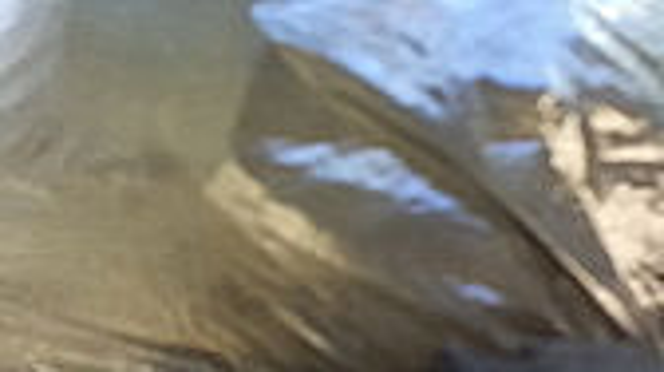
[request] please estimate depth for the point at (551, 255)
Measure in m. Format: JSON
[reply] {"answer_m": 0.235}
